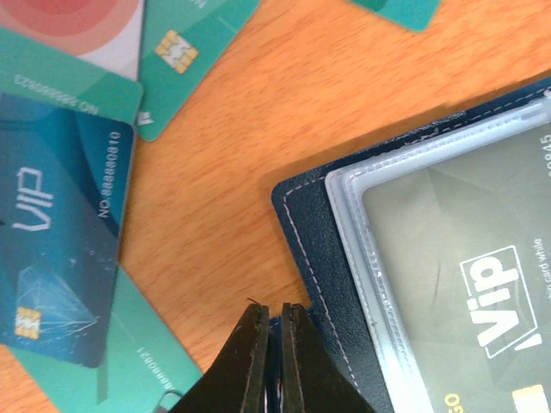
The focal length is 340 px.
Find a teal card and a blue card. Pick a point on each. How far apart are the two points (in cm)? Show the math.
Teal card: pixel (188, 33), depth ≈ 9.8 cm
Blue card: pixel (64, 157), depth ≈ 10.4 cm
Difference in the image plane ≈ 5.3 cm
Depth difference = 10.4 − 9.8 = 0.6 cm
Distance = √(difference in the image plane² + depth difference²) = √(5.3² + 0.6²) = 5.3 cm
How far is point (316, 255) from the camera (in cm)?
9.9
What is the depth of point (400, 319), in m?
0.095
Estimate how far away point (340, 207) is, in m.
0.094
